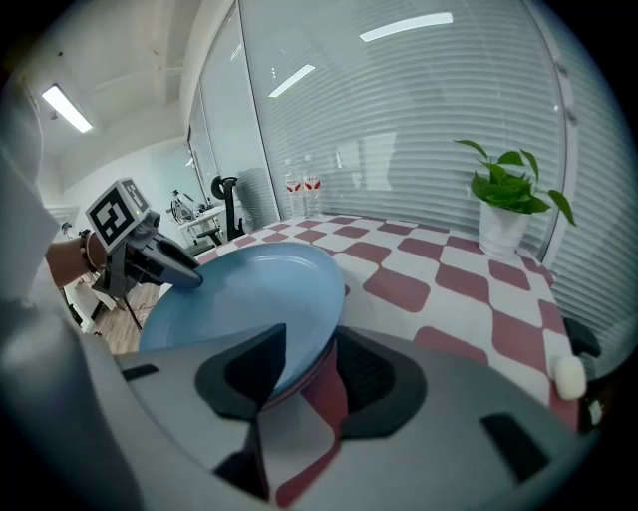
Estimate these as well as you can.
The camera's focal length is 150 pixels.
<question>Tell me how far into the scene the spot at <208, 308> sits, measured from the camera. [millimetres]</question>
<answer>It's 168 millimetres away.</answer>
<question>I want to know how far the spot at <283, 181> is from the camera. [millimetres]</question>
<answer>About 724 millimetres from the camera.</answer>
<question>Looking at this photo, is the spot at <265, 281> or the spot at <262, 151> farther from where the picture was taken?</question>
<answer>The spot at <262, 151> is more distant.</answer>
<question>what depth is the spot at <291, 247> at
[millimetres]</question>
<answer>Maybe 212 millimetres.</answer>
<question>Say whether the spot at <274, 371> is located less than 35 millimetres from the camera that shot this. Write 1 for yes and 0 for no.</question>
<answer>0</answer>
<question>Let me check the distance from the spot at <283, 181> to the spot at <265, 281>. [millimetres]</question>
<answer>That's roughly 682 millimetres.</answer>
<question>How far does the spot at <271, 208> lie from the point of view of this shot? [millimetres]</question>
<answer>Maybe 927 millimetres.</answer>
